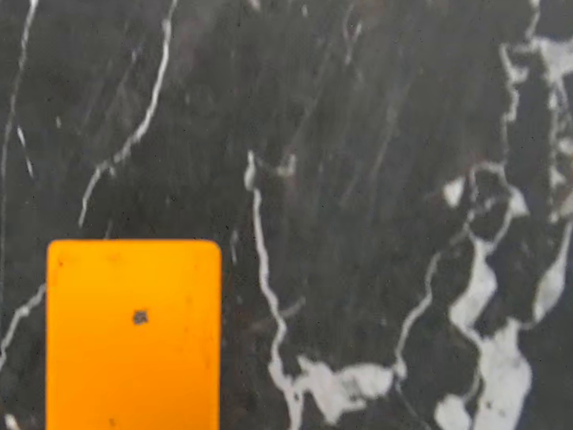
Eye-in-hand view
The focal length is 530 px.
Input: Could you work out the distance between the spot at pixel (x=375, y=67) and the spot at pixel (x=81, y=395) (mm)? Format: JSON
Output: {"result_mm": 89}
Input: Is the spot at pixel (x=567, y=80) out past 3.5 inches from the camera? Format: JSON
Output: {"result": true}
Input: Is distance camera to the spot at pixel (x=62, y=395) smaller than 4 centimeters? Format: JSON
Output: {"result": false}
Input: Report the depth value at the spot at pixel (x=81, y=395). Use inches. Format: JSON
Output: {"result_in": 2.8}
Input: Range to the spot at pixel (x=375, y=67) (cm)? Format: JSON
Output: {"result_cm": 12.6}
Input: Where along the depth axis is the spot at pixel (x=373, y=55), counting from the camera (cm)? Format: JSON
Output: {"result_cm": 12.6}
